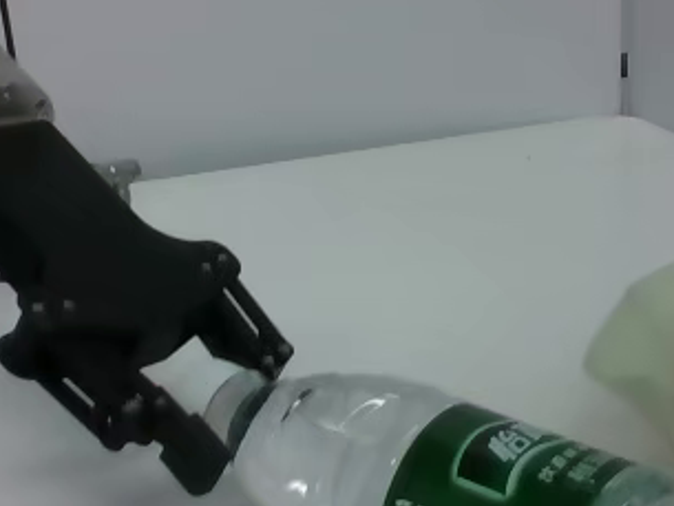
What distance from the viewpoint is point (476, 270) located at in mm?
654

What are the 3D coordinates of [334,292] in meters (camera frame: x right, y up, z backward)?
(-0.001, -0.019, -0.641)

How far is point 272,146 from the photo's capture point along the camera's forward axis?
0.877 metres

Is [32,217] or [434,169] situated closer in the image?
[32,217]

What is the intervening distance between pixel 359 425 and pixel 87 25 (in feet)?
1.666

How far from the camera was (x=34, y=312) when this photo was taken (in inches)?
16.20

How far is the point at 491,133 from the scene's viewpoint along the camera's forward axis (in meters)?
0.899

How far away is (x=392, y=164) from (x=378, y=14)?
0.101 meters

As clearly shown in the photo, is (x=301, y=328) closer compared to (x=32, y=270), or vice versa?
(x=32, y=270)

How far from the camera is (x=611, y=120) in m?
0.912

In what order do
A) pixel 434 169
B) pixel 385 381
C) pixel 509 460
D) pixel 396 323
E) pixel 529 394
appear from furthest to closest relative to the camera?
pixel 434 169, pixel 396 323, pixel 529 394, pixel 385 381, pixel 509 460

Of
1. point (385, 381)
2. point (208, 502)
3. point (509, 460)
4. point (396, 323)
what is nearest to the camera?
point (509, 460)

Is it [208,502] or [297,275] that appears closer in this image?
[208,502]

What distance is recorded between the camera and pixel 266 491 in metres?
0.388

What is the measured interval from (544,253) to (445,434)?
0.324 meters

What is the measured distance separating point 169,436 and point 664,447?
18.1 cm

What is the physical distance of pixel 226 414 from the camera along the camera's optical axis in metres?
0.412

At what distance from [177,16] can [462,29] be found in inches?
7.38

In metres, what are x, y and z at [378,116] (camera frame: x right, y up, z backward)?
(0.028, 0.091, -0.889)

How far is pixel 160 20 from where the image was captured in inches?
32.80

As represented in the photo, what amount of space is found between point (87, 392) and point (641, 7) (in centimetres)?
59.0

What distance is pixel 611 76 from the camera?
0.922m

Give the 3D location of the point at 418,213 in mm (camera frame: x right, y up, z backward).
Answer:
(46, 22, -747)
